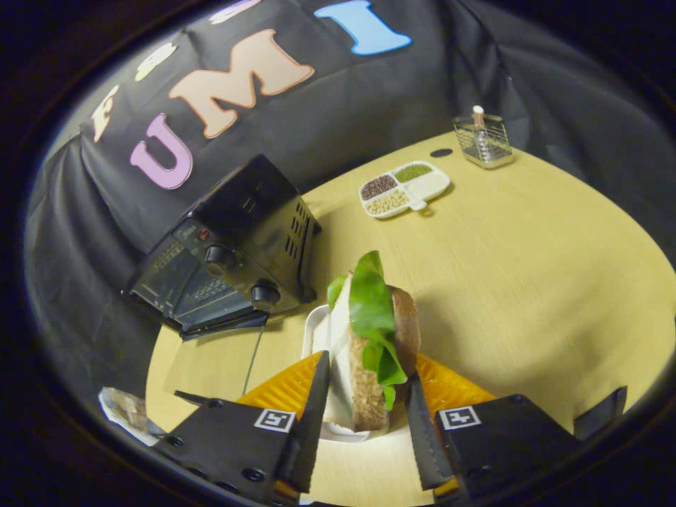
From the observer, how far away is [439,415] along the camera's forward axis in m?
0.058

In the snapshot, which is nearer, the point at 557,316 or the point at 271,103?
the point at 557,316

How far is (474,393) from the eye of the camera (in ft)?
0.240

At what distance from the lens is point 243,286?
24.2cm

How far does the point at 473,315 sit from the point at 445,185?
0.736 ft

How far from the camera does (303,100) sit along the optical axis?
471mm

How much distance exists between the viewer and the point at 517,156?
26.6 centimetres

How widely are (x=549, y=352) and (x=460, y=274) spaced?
0.123 meters

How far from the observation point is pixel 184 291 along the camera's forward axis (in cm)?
40.1

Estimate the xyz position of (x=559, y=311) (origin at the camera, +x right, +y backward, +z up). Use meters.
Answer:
(0.181, -0.118, -0.054)

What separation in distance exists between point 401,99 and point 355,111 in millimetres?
126

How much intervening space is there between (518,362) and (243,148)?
0.768 metres

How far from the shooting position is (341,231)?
1.196 ft

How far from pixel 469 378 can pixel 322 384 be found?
4.62 inches

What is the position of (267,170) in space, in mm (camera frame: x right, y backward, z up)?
(-106, -309, 140)

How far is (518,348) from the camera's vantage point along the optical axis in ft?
0.405

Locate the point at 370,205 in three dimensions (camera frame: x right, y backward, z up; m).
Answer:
(0.050, -0.361, 0.089)

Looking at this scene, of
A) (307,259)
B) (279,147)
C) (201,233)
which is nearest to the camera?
(201,233)

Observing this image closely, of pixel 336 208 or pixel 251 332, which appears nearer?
pixel 251 332

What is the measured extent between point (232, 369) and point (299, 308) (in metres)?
0.151

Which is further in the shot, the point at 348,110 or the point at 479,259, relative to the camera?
the point at 348,110

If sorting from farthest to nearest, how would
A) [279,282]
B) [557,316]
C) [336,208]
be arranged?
1. [336,208]
2. [279,282]
3. [557,316]

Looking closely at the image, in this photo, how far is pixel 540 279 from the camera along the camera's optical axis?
0.147 metres
